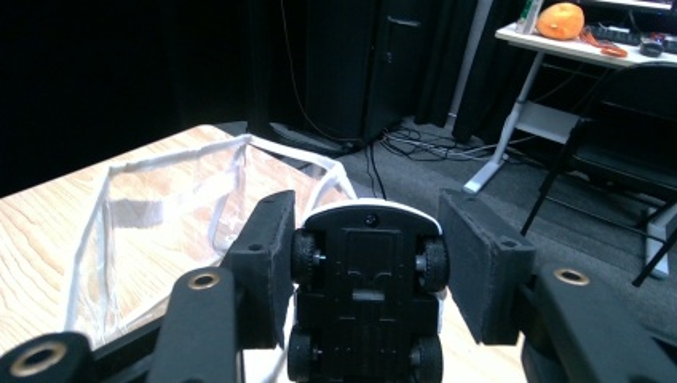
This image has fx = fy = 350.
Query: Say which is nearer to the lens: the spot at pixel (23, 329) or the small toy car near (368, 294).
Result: small toy car near (368, 294)
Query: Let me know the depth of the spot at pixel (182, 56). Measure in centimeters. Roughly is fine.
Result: 131
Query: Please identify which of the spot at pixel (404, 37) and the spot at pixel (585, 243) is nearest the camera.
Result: spot at pixel (585, 243)
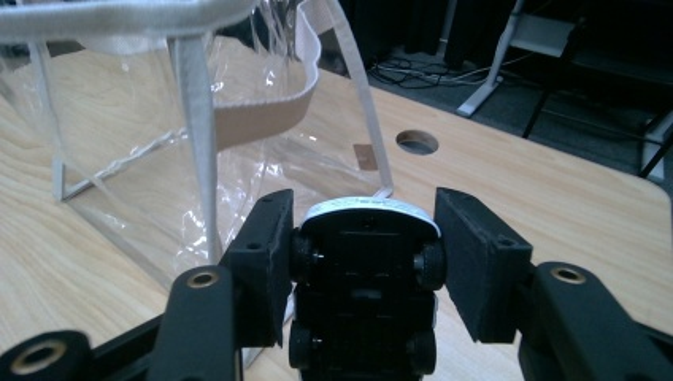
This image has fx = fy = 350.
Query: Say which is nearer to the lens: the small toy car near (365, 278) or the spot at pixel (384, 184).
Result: small toy car near (365, 278)
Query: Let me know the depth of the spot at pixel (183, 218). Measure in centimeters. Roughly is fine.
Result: 30
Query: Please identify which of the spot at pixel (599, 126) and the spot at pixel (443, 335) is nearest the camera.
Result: spot at pixel (443, 335)
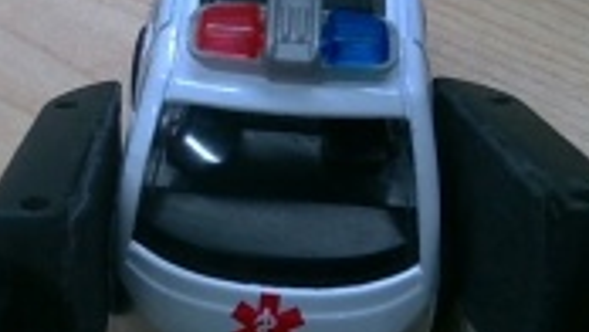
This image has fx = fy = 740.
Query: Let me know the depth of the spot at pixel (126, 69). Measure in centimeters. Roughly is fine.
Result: 12
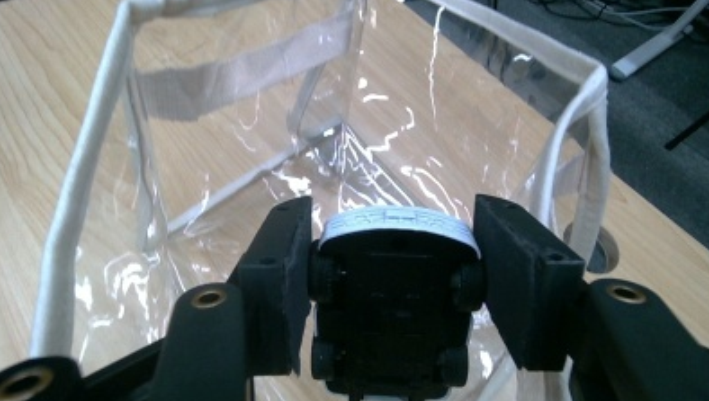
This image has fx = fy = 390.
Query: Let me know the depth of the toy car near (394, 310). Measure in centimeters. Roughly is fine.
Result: 9
